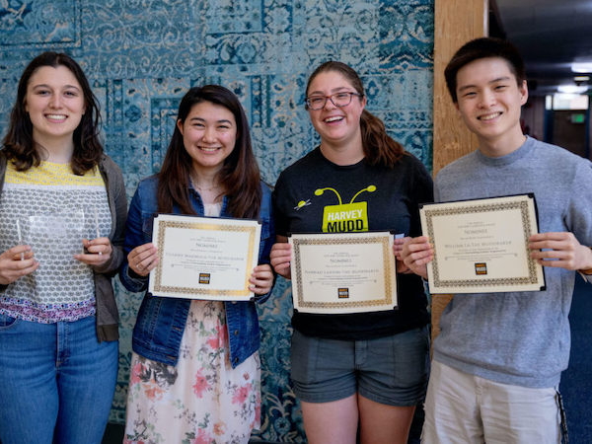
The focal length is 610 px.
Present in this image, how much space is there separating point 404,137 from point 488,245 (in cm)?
124

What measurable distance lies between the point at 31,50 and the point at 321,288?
2.19 metres

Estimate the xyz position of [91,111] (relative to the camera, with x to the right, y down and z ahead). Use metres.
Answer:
(-0.67, -0.36, 2.01)

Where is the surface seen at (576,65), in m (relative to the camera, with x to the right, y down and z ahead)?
(5.23, -2.91, 11.40)

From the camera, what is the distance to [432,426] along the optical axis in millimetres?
1735

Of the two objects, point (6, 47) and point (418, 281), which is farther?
point (6, 47)

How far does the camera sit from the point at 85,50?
10.2ft

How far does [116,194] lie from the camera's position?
203 centimetres

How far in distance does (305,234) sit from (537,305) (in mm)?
688

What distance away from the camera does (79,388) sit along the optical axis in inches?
74.8

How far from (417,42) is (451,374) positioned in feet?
5.27

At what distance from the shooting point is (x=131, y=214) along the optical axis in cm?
201

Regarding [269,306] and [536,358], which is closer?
[536,358]

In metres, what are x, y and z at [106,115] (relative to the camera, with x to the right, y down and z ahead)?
(-0.96, -0.54, 3.10)

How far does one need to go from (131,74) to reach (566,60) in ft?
31.9

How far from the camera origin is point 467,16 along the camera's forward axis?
261cm

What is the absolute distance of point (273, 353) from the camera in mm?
3036

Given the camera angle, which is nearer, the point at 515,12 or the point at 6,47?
the point at 6,47

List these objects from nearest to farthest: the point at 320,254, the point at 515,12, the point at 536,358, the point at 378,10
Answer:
1. the point at 536,358
2. the point at 320,254
3. the point at 378,10
4. the point at 515,12

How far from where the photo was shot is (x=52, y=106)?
1.87 m

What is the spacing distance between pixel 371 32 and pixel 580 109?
19310 mm

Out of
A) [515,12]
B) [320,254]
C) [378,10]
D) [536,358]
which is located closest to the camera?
[536,358]

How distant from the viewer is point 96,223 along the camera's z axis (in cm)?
189
